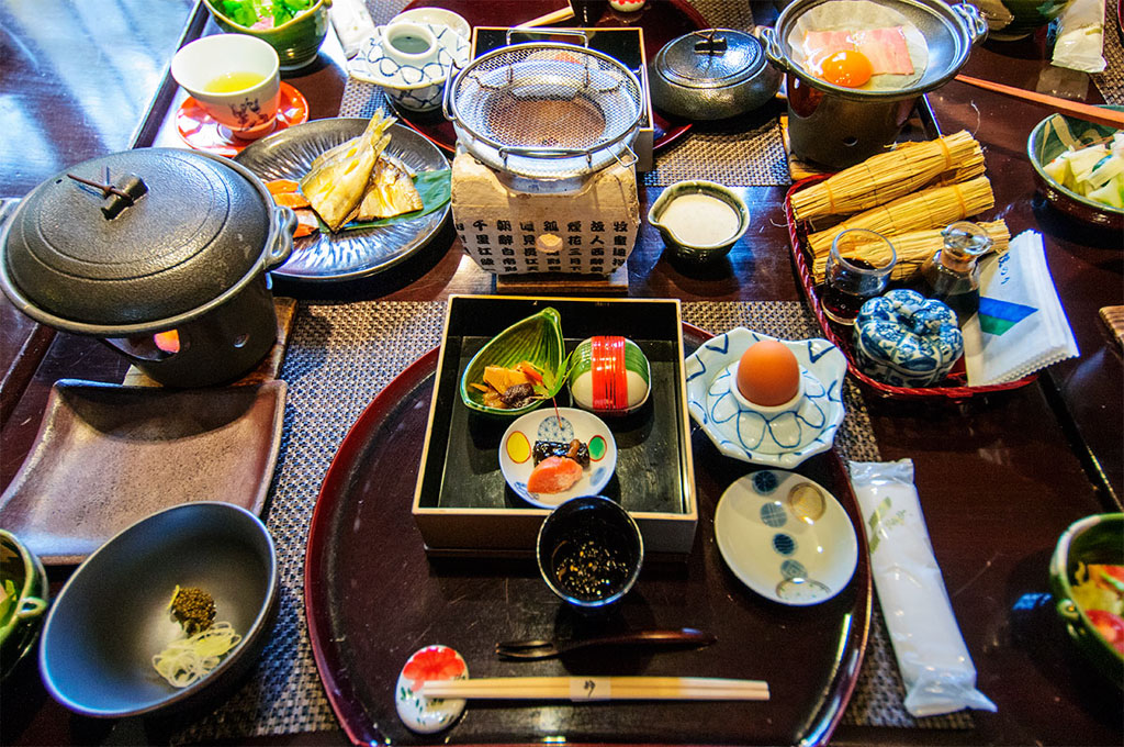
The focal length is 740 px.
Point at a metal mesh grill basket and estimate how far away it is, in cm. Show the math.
Location: (544, 110)
Endpoints: (446, 108), (641, 112)
Apparent size = sqrt((641 - 446)**2 + (112 - 108)**2) = 195 px
Actual size ~ 15.2 cm
Depth = focal length * actual size / apparent size = 740 * 15.2 / 195 = 57.7 cm
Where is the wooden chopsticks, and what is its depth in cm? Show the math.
Location: (597, 690)
Endpoints: (422, 690), (765, 690)
Apparent size = 765 - 422 = 343 px
Actual size ~ 20.6 cm
Depth = focal length * actual size / apparent size = 740 * 20.6 / 343 = 44.4 cm
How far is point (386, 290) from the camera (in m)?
0.655
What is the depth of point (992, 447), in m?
0.546
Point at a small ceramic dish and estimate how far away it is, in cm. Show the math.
Location: (759, 421)
Endpoints: (687, 388), (843, 413)
Apparent size = sqrt((843 - 687)**2 + (413 - 388)**2) = 158 px
Actual size ~ 11.1 cm
Depth = focal length * actual size / apparent size = 740 * 11.1 / 158 = 52.0 cm
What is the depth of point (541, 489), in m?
0.494
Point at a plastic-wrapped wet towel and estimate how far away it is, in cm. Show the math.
Location: (914, 592)
Endpoints: (874, 461), (950, 711)
Apparent size = sqrt((950 - 874)**2 + (711 - 461)**2) = 261 px
Actual size ~ 16.7 cm
Depth = focal length * actual size / apparent size = 740 * 16.7 / 261 = 47.3 cm
